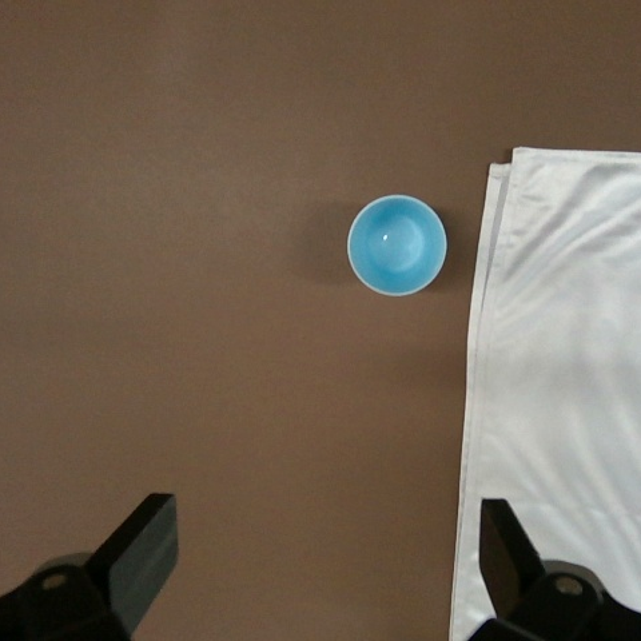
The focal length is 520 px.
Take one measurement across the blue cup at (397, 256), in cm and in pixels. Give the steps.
Real size ≈ 8.1 cm
Endpoints: (397, 195), (397, 295)
Apparent size = 295 - 195 = 100 px
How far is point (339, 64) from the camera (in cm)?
45.6
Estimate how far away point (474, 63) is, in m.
0.45
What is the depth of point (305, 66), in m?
0.46
